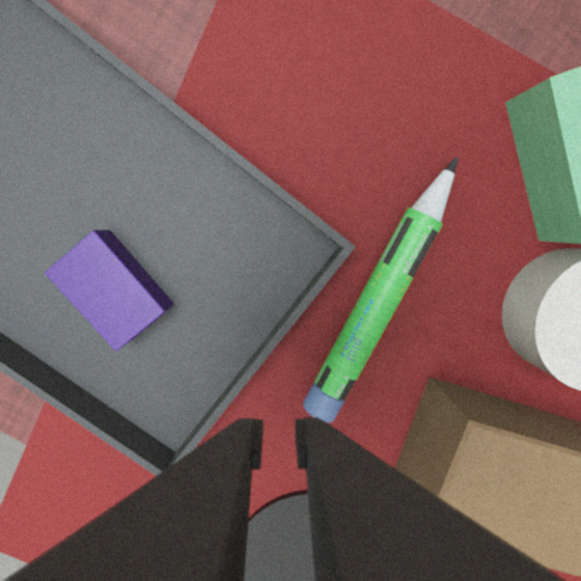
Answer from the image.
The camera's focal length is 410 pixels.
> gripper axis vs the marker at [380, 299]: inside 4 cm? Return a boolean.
False
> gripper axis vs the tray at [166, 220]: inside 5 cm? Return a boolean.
False
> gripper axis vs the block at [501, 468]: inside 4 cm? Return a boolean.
False
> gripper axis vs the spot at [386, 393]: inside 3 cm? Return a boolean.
False
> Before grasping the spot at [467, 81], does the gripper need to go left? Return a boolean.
False
